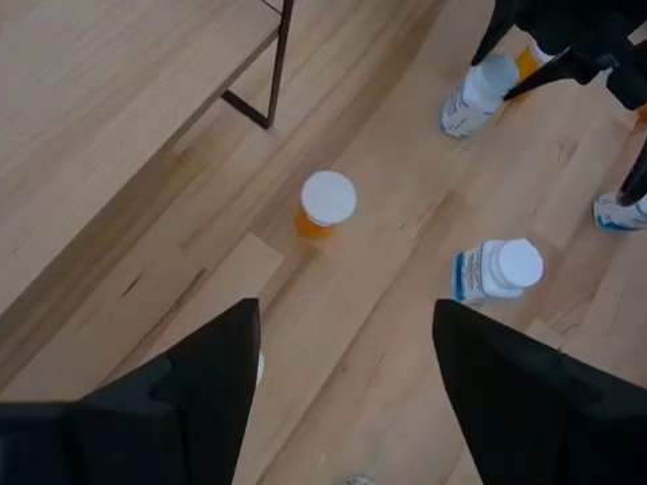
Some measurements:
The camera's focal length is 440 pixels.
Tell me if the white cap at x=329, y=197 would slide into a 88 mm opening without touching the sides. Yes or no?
Yes.

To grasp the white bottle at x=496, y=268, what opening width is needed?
50 mm.

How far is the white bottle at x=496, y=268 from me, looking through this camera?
352 mm.

